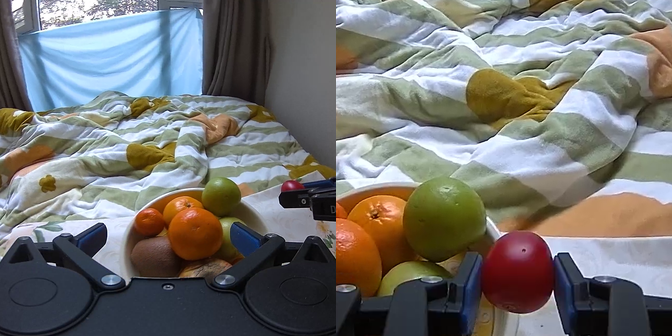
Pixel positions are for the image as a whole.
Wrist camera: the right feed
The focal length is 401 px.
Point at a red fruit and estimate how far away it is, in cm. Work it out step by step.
Location: (518, 280)
Endpoints: (518, 231), (518, 313)
Span in the image = 313 - 231 = 82 px
Real span ~ 2.9 cm
Distance from the camera = focal length * real span / span in the image = 401 * 2.9 / 82 = 14.2 cm
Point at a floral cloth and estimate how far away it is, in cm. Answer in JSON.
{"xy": [670, 267], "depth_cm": 26.5}
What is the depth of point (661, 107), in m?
0.651
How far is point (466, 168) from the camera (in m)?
0.535
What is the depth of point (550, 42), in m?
0.818
